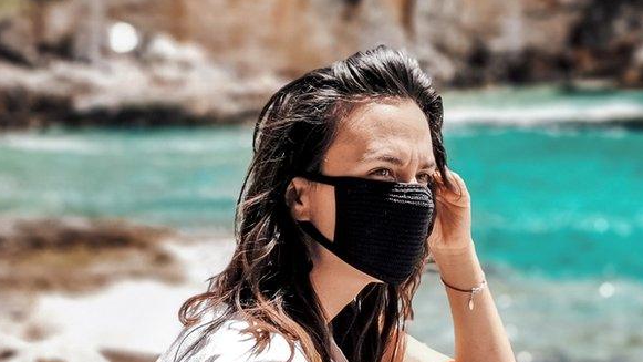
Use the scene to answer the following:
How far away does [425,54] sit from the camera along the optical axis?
59.2 ft

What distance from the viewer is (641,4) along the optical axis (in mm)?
18482

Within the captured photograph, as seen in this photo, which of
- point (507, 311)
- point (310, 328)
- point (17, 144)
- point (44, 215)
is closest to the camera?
point (310, 328)

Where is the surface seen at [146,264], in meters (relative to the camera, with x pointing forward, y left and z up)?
(7.25, 1.15, -0.55)

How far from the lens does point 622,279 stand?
696 cm

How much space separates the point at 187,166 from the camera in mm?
12195

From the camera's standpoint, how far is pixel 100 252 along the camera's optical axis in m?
7.55

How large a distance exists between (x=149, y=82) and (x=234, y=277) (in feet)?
49.1

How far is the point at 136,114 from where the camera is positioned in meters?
16.0

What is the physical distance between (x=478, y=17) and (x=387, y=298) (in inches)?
673

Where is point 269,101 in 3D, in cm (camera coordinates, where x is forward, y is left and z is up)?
(157, 7, 11)

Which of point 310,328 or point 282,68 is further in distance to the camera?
point 282,68

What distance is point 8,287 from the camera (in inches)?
262

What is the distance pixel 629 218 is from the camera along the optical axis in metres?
9.04

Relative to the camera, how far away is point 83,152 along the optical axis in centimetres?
1366

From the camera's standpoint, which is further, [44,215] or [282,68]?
[282,68]

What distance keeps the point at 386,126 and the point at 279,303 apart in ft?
0.95

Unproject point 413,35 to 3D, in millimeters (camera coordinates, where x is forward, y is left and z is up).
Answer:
(18221, -1539, 2429)

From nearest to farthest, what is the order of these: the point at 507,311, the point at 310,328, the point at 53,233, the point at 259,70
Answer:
1. the point at 310,328
2. the point at 507,311
3. the point at 53,233
4. the point at 259,70

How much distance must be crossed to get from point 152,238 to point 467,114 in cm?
832

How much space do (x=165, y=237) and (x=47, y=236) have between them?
0.85 m

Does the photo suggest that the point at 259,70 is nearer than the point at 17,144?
No

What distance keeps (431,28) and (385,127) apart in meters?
17.1
